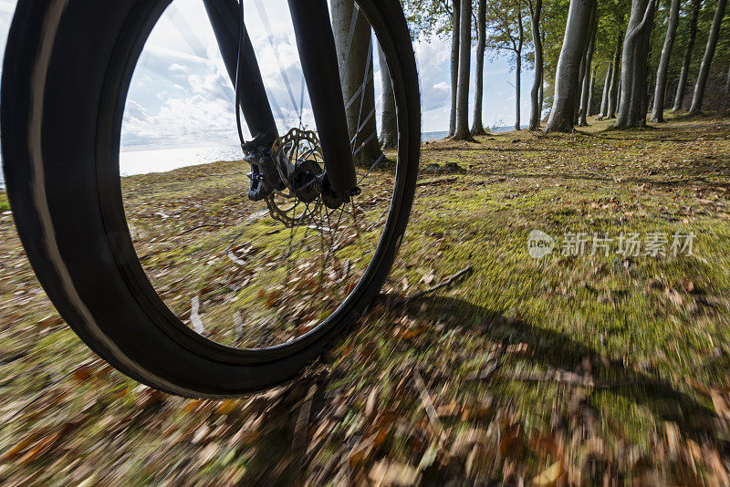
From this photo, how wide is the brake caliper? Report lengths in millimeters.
48
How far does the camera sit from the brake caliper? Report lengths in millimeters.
684
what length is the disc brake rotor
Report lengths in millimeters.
174
